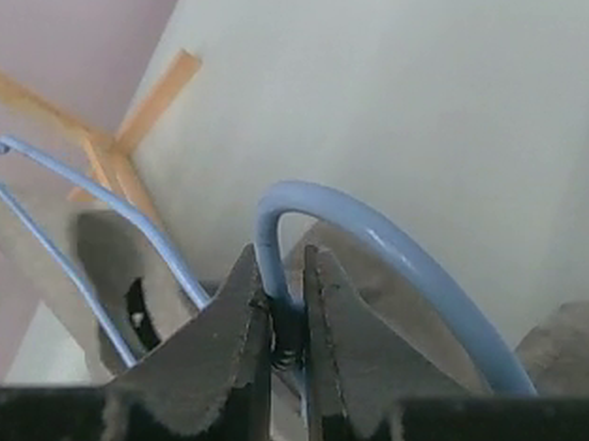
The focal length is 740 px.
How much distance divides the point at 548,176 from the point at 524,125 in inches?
1.76

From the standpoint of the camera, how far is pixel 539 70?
493mm

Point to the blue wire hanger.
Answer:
(343,202)

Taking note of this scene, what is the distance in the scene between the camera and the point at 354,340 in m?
0.10

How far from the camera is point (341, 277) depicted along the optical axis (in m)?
0.12

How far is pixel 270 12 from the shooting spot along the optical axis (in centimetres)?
74.2

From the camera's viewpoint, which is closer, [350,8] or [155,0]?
[350,8]

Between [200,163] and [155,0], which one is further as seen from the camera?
[155,0]

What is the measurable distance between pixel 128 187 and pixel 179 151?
0.06m

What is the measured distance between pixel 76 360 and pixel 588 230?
504 millimetres

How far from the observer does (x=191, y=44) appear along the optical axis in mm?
820

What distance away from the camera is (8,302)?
2.797 ft

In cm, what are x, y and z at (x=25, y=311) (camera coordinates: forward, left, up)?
(86.8, 31.5, -10.6)

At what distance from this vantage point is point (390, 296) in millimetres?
449

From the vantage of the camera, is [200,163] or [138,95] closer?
[200,163]

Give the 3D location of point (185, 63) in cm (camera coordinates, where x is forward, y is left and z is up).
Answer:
(77.8, 11.6, 16.8)

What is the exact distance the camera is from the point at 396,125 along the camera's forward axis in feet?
1.85

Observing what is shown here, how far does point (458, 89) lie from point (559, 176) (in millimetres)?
116
